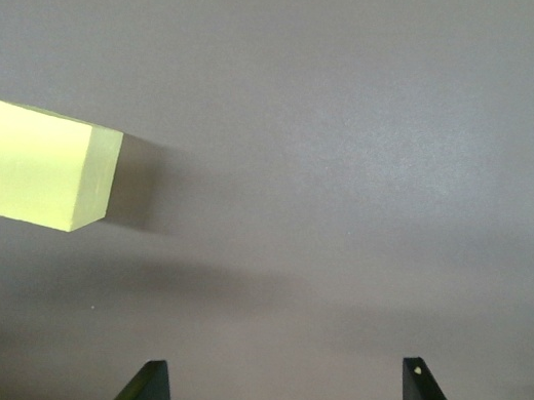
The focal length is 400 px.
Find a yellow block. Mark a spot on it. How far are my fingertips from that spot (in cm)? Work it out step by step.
Where the fingertips would meet: pixel (287, 363), depth ≈ 16.4 cm
Yellow block: pixel (49, 163), depth ≈ 22.4 cm
Ahead = object depth - fingertip depth = 22.4 - 16.4 = 6.0 cm
Right of the fingertips ≈ -13.9 cm
Down from the fingertips ≈ -9.1 cm
Straight-line distance = √(ahead² + right² + down²) = √(6.0² + (-13.9)² + (-9.1)²) = 17.7 cm
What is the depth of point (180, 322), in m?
0.305
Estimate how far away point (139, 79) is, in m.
0.277
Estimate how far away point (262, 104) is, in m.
0.292
